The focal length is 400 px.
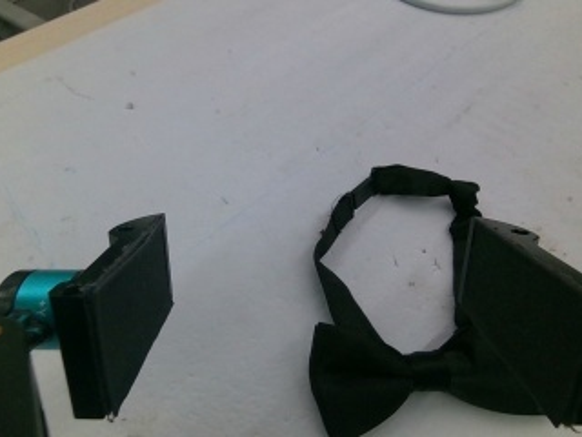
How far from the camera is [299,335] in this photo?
18.2 centimetres

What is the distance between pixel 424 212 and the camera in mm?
219

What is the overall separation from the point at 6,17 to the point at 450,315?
167.3cm

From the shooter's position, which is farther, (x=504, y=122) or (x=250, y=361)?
(x=504, y=122)

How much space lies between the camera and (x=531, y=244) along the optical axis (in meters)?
0.08

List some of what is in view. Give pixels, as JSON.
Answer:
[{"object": "black bow tie", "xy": [401, 363]}]

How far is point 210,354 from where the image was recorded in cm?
17.6

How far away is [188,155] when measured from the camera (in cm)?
23.6

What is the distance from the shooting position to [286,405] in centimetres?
16.6

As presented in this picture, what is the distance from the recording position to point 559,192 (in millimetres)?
229

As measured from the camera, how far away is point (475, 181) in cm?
23.1

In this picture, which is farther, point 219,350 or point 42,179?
point 42,179

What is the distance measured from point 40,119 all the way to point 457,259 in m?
0.27

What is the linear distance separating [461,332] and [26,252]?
0.718ft

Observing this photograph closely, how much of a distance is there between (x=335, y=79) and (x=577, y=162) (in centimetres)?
15.8

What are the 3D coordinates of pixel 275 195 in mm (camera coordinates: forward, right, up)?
(222, -9, 13)

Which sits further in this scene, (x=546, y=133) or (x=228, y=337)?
(x=546, y=133)

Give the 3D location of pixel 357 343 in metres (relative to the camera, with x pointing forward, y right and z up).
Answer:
(0.160, 0.027, -0.050)
